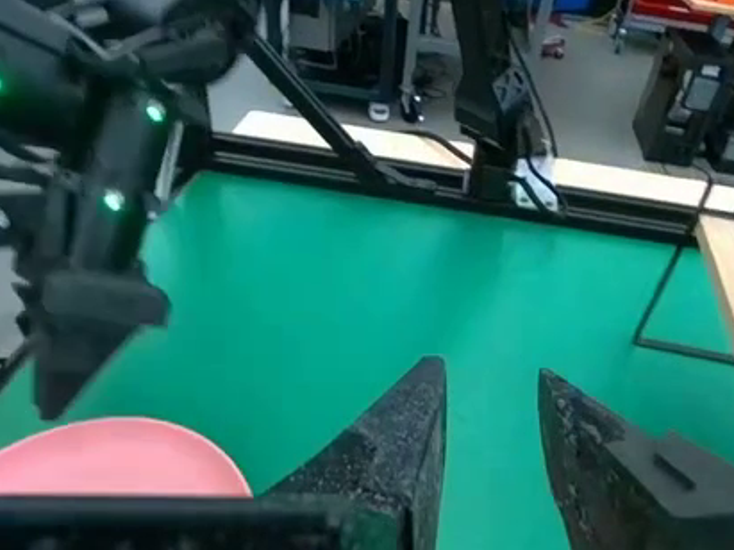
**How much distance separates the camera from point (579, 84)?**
308.2 centimeters

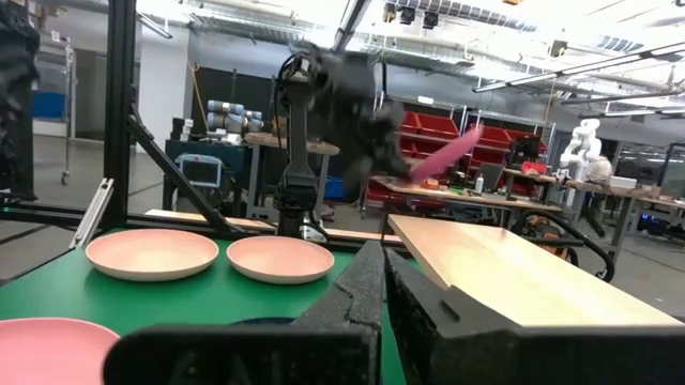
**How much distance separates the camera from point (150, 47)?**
467.2 centimeters

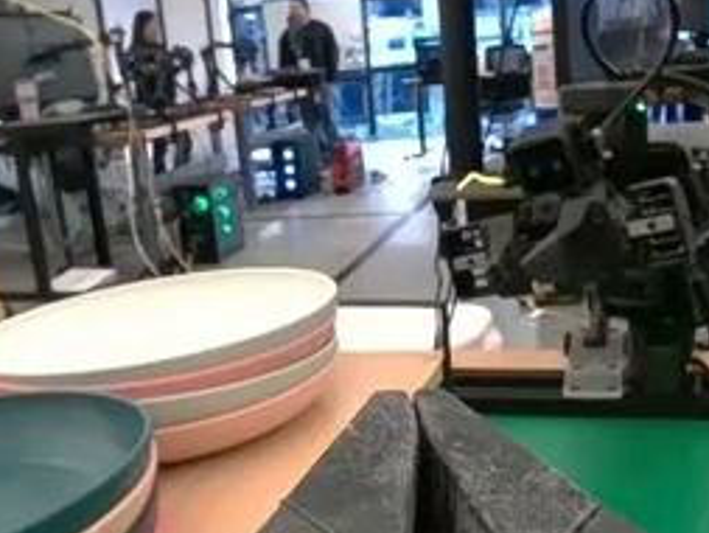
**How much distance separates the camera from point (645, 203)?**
62.4 centimeters

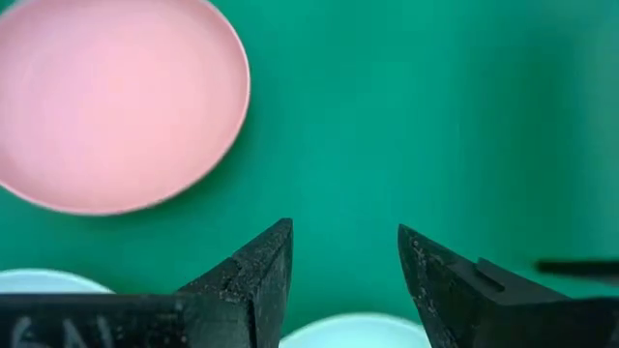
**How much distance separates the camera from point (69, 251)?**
22.4 centimeters

